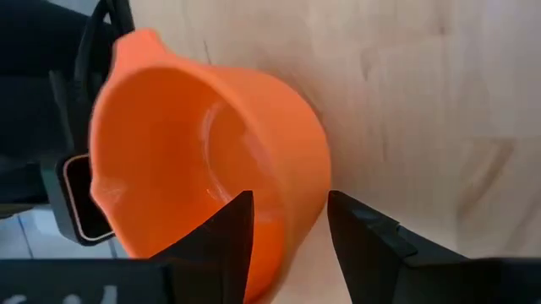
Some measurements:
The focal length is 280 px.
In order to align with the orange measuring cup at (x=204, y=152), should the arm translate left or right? Left, no doubt.
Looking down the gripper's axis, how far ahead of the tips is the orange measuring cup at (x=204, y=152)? 3.8cm forward.
